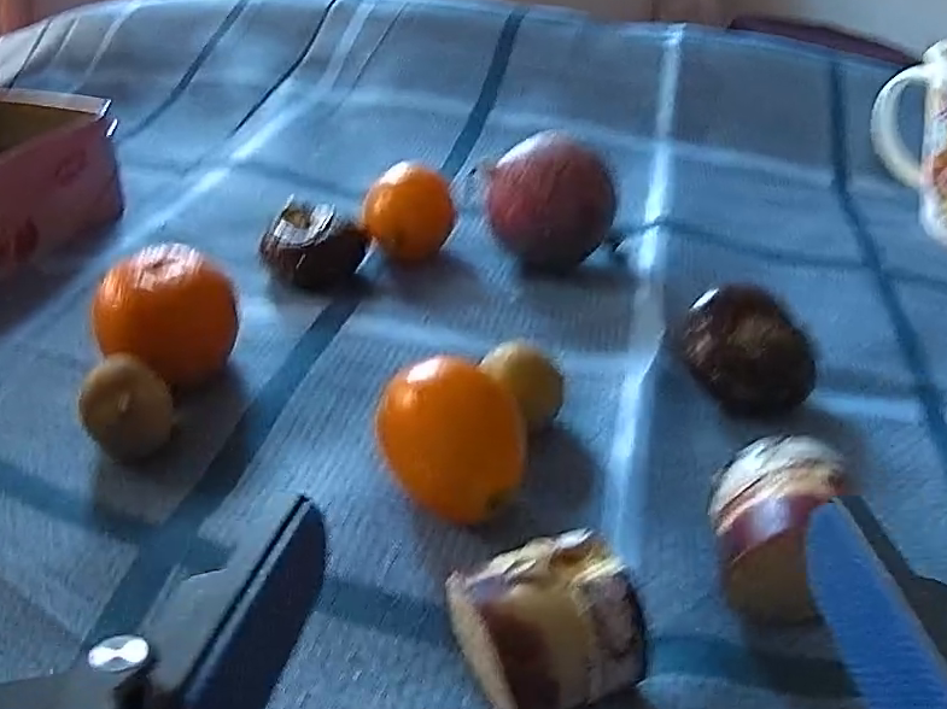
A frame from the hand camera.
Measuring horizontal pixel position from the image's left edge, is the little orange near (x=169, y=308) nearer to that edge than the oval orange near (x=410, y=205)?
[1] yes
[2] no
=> 1
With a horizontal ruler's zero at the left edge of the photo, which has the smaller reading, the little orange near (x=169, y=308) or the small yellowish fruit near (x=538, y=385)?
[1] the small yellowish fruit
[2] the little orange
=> 2
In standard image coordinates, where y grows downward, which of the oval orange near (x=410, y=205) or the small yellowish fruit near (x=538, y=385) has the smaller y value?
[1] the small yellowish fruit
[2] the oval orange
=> 2
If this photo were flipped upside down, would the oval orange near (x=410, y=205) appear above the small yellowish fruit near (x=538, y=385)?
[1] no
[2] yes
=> 1
